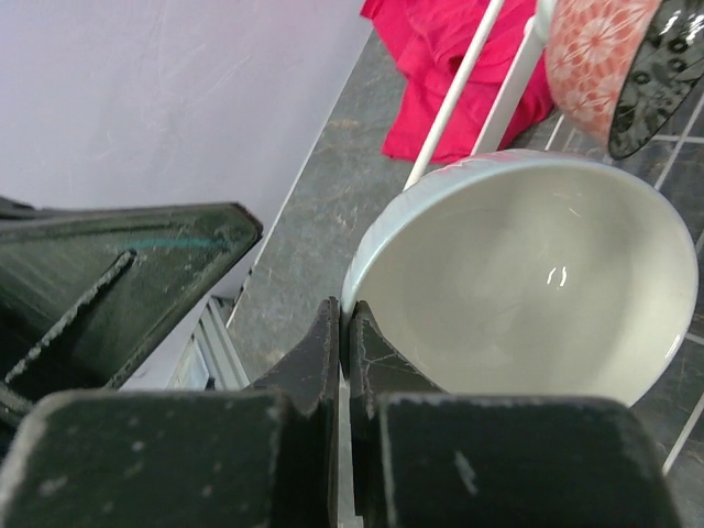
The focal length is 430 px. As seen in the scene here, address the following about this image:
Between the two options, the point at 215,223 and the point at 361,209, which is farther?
the point at 361,209

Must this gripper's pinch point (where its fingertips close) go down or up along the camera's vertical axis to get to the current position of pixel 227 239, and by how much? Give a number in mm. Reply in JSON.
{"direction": "up", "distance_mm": 24}

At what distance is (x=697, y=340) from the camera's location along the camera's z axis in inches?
8.17

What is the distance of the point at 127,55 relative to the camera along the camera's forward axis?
1.565 feet

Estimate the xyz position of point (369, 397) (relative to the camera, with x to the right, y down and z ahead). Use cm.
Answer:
(0.3, 2.2, 7.0)

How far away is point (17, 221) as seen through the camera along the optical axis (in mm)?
122

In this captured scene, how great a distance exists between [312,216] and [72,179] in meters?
0.29

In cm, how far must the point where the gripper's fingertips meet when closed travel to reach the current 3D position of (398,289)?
2.1

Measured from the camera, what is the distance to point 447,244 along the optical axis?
15.6cm

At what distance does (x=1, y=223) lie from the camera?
12.1 cm

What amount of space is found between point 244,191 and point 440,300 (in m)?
0.49

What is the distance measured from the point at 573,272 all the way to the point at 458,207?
0.05 metres

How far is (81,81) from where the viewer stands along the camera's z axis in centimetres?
46.8

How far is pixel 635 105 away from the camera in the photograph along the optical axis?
207 mm

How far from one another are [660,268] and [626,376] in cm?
4.1

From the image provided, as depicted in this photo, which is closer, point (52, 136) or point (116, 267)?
point (116, 267)

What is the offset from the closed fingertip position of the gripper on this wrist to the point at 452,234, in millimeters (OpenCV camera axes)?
(38, -28, 5)

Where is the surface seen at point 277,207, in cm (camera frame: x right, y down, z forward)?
(-11.0, -8.6, 63.9)

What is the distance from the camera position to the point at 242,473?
0.03 meters

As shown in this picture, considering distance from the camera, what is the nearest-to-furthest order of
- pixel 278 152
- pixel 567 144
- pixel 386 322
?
pixel 386 322 → pixel 567 144 → pixel 278 152

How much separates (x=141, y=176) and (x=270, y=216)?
180 millimetres

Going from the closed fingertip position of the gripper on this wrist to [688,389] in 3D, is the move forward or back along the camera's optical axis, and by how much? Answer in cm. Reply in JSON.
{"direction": "forward", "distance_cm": 5.6}

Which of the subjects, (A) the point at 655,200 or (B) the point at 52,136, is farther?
(B) the point at 52,136

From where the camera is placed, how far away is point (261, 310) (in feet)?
1.77

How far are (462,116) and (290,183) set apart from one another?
33.5cm

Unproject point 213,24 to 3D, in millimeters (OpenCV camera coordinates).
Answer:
(-163, -285, 503)

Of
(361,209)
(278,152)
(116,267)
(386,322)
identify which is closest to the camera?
(116,267)
